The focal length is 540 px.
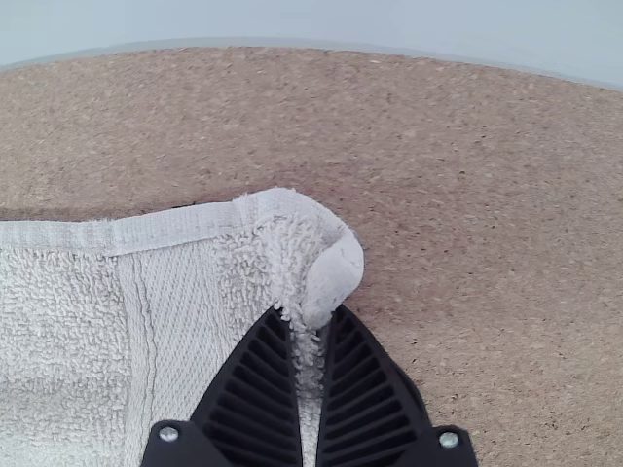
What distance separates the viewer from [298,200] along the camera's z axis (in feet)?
0.429

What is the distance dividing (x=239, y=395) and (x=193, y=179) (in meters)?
0.056

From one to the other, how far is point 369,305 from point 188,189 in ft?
0.178

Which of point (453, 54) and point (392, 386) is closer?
point (392, 386)

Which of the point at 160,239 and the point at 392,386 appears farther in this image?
the point at 160,239

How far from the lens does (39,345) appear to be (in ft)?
0.418

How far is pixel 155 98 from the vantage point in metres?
0.138

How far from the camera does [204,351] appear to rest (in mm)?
128

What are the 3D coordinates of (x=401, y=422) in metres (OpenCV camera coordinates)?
(0.017, 0.036, 0.103)

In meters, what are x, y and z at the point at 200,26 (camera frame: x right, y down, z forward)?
(-0.035, -0.065, 0.144)

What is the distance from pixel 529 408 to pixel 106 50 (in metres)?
0.160

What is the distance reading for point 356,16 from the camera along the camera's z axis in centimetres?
14.4

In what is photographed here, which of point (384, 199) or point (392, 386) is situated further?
point (384, 199)

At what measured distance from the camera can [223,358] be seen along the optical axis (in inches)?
5.05

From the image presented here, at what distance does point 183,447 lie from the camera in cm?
8.7

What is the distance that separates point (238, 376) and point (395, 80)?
0.087 meters

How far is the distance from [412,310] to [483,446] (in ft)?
0.135

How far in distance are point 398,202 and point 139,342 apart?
0.244 ft

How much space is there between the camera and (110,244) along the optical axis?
130 millimetres

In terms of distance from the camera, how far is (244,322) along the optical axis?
130 millimetres

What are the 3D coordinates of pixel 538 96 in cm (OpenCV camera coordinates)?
(6.4, -4.3, 13.8)
